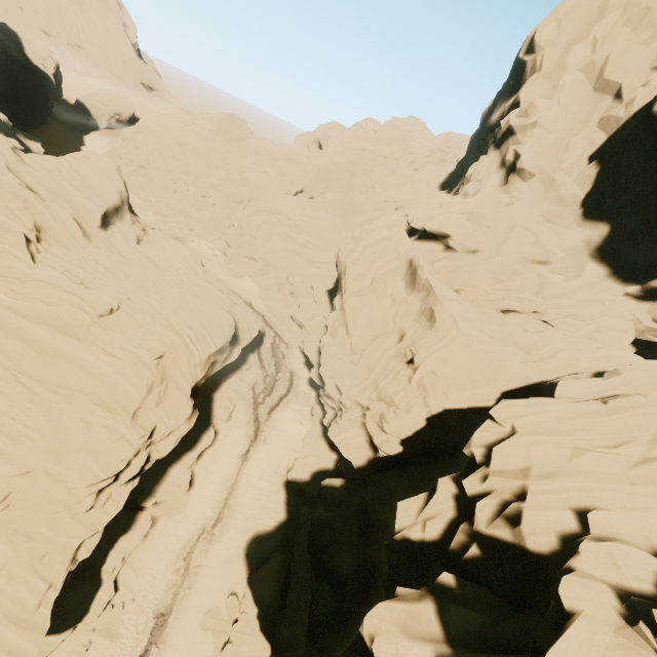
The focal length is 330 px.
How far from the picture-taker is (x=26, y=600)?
1478 cm

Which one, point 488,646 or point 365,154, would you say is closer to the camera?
point 488,646

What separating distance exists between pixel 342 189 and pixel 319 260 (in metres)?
15.6

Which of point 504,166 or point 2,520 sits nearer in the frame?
point 2,520

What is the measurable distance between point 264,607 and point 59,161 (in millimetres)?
34107

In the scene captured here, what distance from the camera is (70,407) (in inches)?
649

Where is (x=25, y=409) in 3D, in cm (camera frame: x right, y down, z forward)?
(-1454, 386, 1574)

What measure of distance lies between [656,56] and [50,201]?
117 ft

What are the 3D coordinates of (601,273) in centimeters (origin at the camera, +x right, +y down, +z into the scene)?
(1875, -378, 2259)

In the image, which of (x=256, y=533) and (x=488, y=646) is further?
(x=256, y=533)

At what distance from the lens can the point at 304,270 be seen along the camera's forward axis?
41.7 metres

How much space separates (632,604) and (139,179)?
64.7 meters

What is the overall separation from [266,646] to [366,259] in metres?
25.2

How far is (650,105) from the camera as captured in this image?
616 inches

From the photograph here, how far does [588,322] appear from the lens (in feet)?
72.3

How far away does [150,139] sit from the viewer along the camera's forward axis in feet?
164

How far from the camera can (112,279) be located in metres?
22.2

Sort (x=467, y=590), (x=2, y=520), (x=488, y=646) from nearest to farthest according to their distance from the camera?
(x=488, y=646) → (x=467, y=590) → (x=2, y=520)

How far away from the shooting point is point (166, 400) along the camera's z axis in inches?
803

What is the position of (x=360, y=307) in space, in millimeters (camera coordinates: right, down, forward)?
(2407, -1567, 24453)

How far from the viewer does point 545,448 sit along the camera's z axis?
33.9 ft

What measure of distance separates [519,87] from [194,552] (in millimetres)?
36814

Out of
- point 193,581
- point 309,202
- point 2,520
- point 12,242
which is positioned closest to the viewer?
point 2,520
